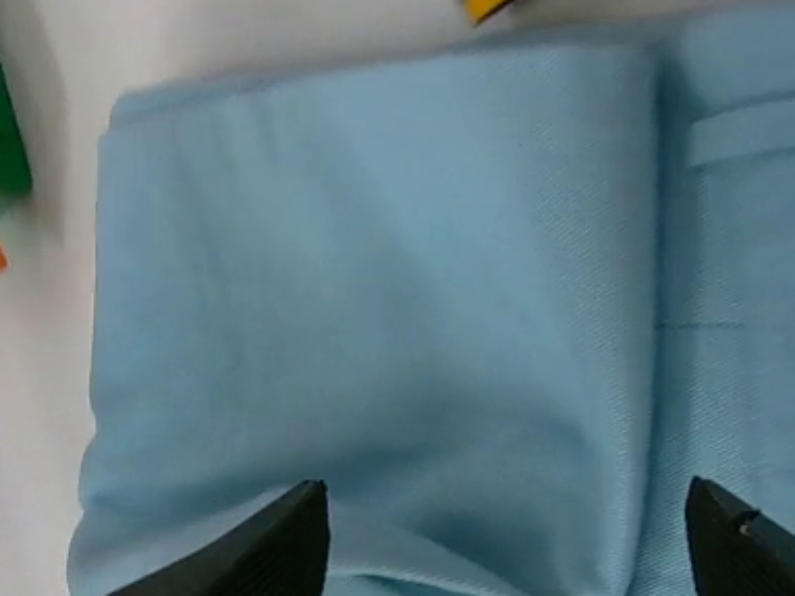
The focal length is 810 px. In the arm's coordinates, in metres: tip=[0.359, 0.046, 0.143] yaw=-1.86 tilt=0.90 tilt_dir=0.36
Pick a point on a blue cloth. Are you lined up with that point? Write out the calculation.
Blue cloth: pixel (522, 281)
Going straight down, the gripper lands at: (738, 398)
Offset right in the picture ≈ -0.077 m
Offset up in the picture ≈ 0.031 m
Picture right, in the arm's axes = (cos(yaw), sin(yaw)) = (cos(-1.86), sin(-1.86)) = (-0.285, -0.958)
Picture up, in the arm's axes = (-sin(yaw), cos(yaw)) = (0.958, -0.285)
Move = offset right × picture right + offset up × picture up = -0.077 × (-0.285, -0.958) + 0.031 × (0.958, -0.285) = (0.052, 0.065) m
New position = tip + move = (0.359, 0.046) + (0.052, 0.065) = (0.411, 0.111) m
Length of the move = √(0.052² + 0.065²) = 0.083 m
Lined up (within 0.02 m)? 0.083 ≥ 0.02, so no
